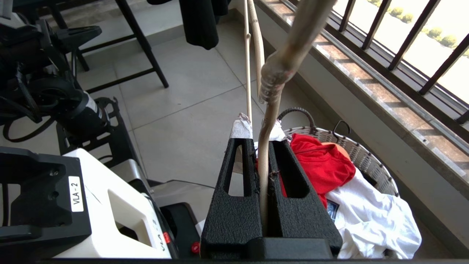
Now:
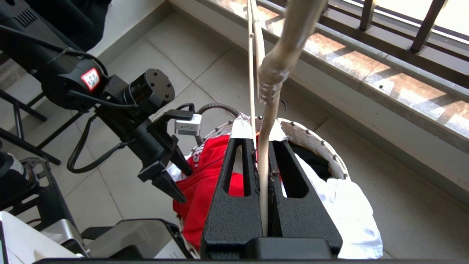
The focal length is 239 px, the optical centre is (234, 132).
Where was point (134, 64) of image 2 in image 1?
[188, 50]
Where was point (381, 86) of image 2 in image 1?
[424, 140]
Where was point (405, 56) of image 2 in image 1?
[448, 124]
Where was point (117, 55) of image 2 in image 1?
[174, 37]
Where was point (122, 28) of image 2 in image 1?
hidden
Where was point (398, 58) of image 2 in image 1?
[442, 123]
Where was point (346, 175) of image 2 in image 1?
[397, 194]
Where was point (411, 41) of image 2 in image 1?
[458, 115]
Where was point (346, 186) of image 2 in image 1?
[398, 201]
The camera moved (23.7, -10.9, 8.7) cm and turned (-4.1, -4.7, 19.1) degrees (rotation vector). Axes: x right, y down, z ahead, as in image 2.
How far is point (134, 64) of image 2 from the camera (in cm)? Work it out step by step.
In image 1: (188, 50)
Lens distortion: small
Corrected for the turn = (188, 50) rotated by (4.1, 4.7, -19.1) degrees = (180, 49)
Disparity in x = 180 - 134 = 46 px
Pixels from centre = 180 - 234 = -54 px
Depth = (focal length × move right - pixels from centre × move ahead) / disparity = (239 × 23.7 - (-54) × 8.7) / 46 = (5664.3 - (-469.8)) / 46 = 6134.1 / 46 = 133.3 cm
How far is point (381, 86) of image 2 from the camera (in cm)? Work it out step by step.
In image 1: (424, 140)
Lens distortion: small
Corrected for the turn = (424, 140) rotated by (4.1, 4.7, -19.1) degrees = (449, 52)
Disparity in x = 449 - 381 = 68 px
Pixels from centre = 449 - 234 = 215 px
Depth = (focal length × move right - pixels from centre × move ahead) / disparity = (239 × 23.7 - 215 × 8.7) / 68 = (5664.3 - 1870.5) / 68 = 3793.8 / 68 = 55.8 cm
